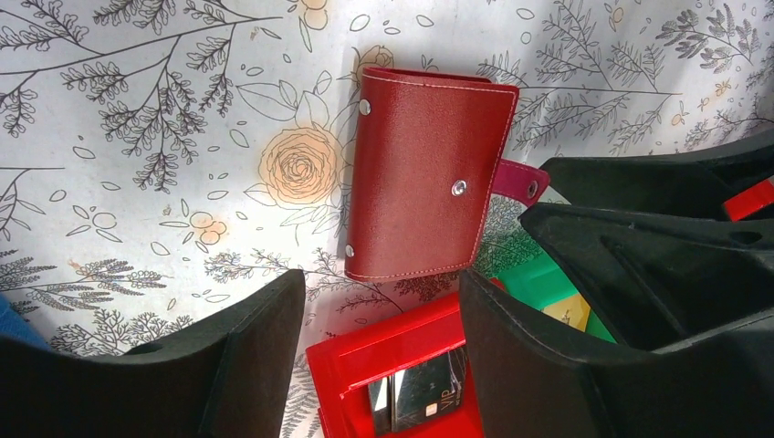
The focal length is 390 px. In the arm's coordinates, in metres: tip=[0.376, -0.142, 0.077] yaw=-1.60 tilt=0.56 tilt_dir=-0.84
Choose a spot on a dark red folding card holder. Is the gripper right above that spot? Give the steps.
Dark red folding card holder: at (434, 122)
Going straight down, the gripper lands at: (332, 204)
Gap right in the picture: about 0.044 m
Gap up in the picture: about 0.043 m
Picture right, in the arm's axes = (cos(yaw), sin(yaw)) = (cos(-1.60), sin(-1.60)) = (-0.029, -1.000)
Picture up, in the arm's axes = (-sin(yaw), cos(yaw)) = (1.000, -0.029)
Move = gap right * picture right + gap up * picture up = 0.044 * (-0.029, -1.000) + 0.043 * (1.000, -0.029) = (0.042, -0.045) m
Target = tip + move = (0.376, -0.142) + (0.042, -0.045) = (0.418, -0.187) m
Distance to move = sqrt(0.042^2 + (-0.045)^2) = 0.062 m
Lined up (within 0.02 m)? 0.062 >= 0.02, so no
